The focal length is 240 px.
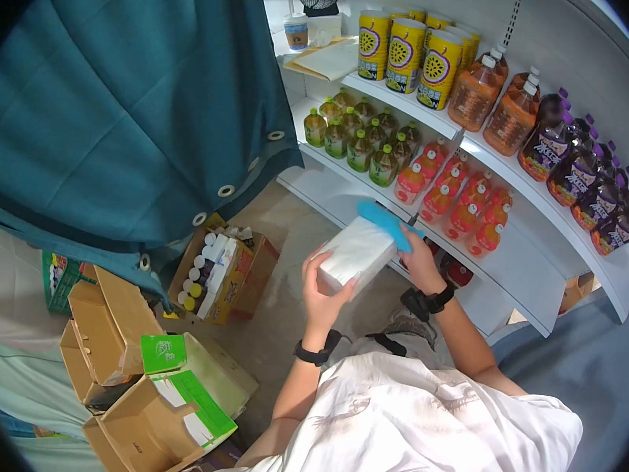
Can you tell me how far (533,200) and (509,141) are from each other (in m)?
0.159

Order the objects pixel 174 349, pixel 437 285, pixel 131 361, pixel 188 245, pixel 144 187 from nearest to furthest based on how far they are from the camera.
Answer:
1. pixel 437 285
2. pixel 131 361
3. pixel 174 349
4. pixel 144 187
5. pixel 188 245

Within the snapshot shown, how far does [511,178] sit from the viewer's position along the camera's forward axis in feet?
1.403

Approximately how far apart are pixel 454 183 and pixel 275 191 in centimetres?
117.8

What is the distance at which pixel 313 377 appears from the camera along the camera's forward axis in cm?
38.1

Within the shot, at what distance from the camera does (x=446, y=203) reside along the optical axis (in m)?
0.769

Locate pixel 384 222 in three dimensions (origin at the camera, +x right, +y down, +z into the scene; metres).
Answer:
(0.125, -0.024, 0.419)

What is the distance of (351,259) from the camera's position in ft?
1.267

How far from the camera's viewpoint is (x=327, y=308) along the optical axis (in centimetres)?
37.1

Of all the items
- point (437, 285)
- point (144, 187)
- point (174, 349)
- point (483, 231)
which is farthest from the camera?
point (483, 231)

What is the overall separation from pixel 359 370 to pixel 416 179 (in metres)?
0.681

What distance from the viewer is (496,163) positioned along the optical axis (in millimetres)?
445

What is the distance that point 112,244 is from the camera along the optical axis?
670 mm

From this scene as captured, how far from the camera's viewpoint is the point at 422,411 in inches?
8.14

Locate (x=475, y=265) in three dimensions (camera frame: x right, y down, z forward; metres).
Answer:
(0.630, 0.116, 0.794)

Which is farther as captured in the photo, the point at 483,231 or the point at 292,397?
the point at 483,231

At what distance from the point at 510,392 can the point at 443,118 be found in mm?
608

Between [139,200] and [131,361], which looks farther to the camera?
[139,200]

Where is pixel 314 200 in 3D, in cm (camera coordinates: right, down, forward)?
(-0.3, -22.9, 157.1)

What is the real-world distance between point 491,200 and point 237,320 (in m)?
1.489

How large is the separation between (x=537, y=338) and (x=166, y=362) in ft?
5.341

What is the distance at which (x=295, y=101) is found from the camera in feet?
4.307

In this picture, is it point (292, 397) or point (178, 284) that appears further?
point (178, 284)
